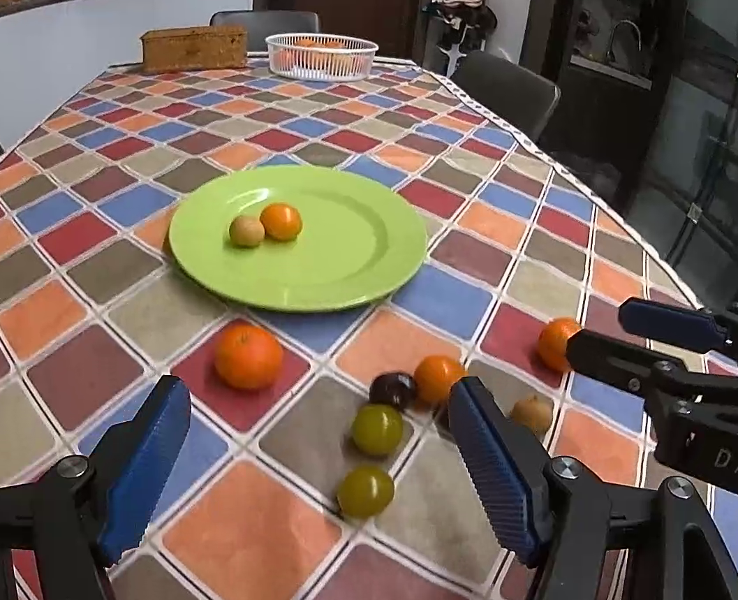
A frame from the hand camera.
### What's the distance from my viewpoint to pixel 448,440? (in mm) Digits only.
246

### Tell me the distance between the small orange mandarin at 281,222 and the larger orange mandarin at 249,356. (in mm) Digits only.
147

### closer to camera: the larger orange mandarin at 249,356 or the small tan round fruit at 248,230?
larger orange mandarin

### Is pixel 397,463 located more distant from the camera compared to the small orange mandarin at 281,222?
no

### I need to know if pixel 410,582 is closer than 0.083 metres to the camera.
no

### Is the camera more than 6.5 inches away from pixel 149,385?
yes

